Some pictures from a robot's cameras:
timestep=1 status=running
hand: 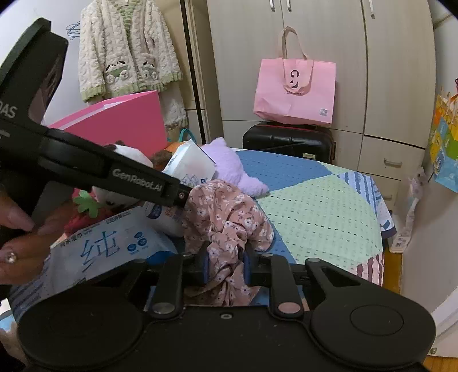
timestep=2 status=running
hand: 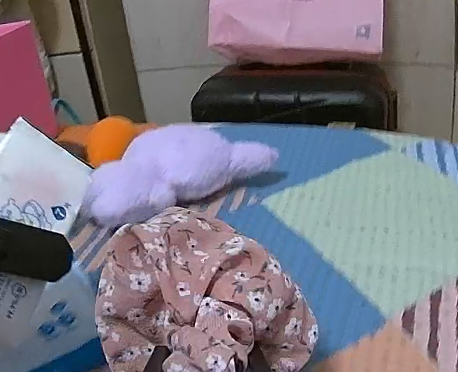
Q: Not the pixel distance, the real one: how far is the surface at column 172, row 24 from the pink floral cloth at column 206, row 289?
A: ~104 cm
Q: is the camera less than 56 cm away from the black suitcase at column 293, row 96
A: no
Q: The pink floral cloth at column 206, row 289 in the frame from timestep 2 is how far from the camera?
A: ~14 cm
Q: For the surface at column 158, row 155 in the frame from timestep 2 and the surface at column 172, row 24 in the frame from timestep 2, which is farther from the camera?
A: the surface at column 172, row 24 in the frame from timestep 2
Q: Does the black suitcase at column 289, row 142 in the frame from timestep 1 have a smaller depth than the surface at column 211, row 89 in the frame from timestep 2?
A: yes
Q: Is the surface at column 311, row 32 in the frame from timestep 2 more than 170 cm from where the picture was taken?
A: no
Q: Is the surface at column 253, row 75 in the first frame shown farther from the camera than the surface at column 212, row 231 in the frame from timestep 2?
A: yes
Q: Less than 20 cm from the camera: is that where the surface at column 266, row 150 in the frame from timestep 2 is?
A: no
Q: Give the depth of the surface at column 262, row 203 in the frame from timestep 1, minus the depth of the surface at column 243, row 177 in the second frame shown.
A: -13 cm
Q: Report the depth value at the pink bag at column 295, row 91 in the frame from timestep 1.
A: ~71 cm
